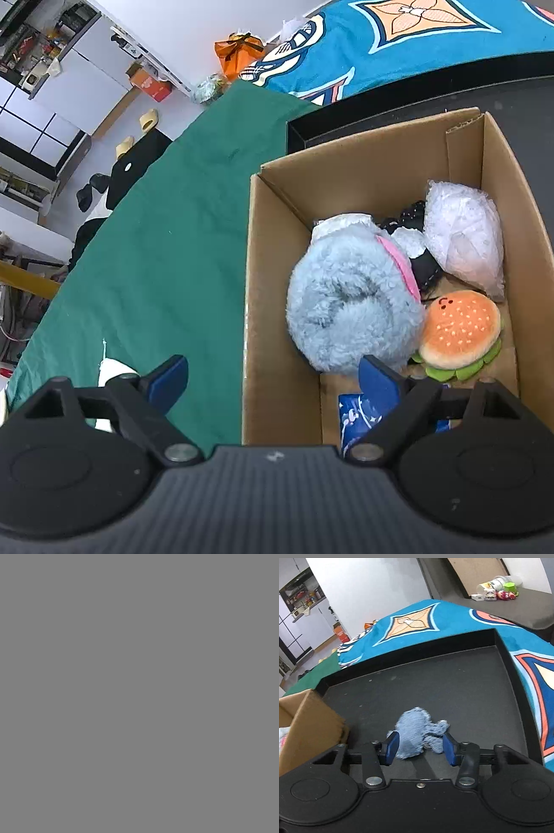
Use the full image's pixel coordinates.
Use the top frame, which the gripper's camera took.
As far as I can tell, the point at 142,139 is 1.08 metres from the camera.
In the real scene, the pale blue plush roll at 347,303 and the burger plush at 460,337 are separated by 0.07 metres, point to point.
The burger plush at 460,337 lies at roughly 0.15 metres from the camera.
Looking at the point at 396,241 and the pale blue plush roll at 347,303, the camera sits closer to the pale blue plush roll at 347,303.
The Euclidean distance from the point at 38,91 to the point at 39,209 measures 1.20 metres.
The point at 413,153 and the point at 285,231 sit about 0.10 metres from each other.
The depth of the point at 285,231 is 0.21 metres.
